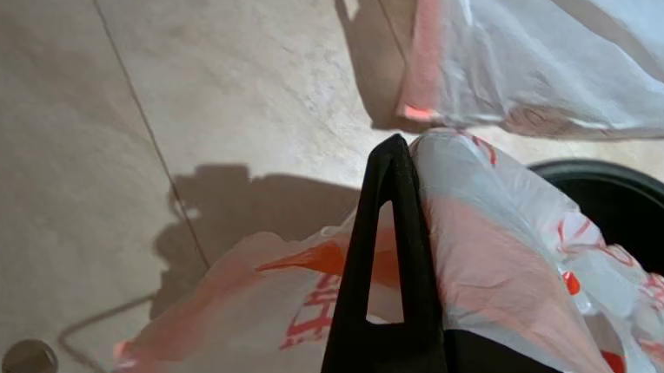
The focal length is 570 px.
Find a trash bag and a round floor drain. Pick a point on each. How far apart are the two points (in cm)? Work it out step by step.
Trash bag: pixel (577, 46), depth ≈ 47.2 cm
Round floor drain: pixel (29, 367), depth ≈ 63.5 cm
Difference in the image plane ≈ 64.2 cm
Depth difference = 63.5 − 47.2 = 16.3 cm
Total distance = √(difference in the image plane² + depth difference²) = √(64.2² + 16.3²) = 66.2 cm
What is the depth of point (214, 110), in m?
0.655
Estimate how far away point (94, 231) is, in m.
0.642
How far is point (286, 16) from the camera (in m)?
0.665
